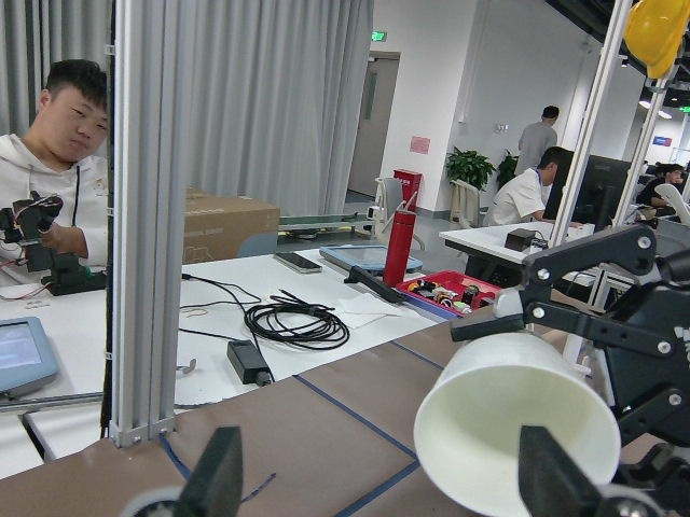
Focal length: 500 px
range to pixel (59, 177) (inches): 54.8
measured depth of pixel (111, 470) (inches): 20.7
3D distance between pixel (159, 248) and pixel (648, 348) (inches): 16.9
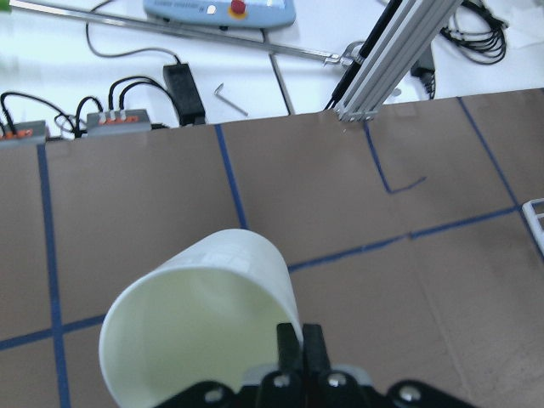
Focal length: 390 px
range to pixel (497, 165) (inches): 28.6
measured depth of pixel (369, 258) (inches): 22.7
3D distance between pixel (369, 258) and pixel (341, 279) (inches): 2.2
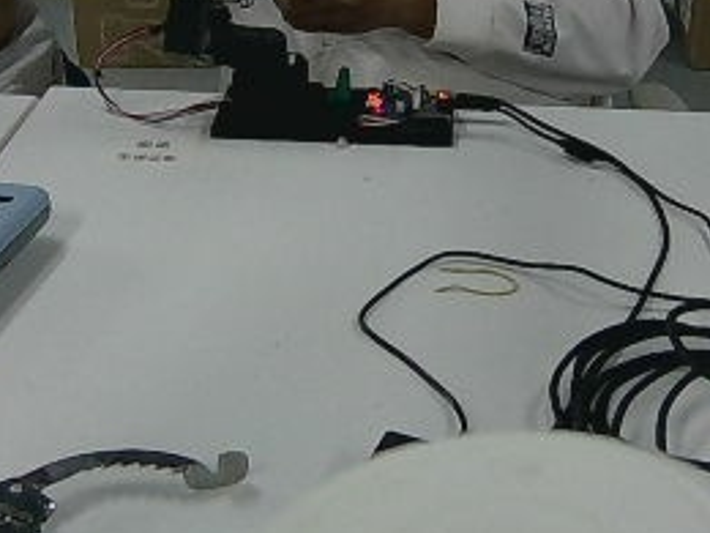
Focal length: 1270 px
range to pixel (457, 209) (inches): 37.0
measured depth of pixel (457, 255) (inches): 34.8
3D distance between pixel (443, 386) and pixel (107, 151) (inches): 15.6
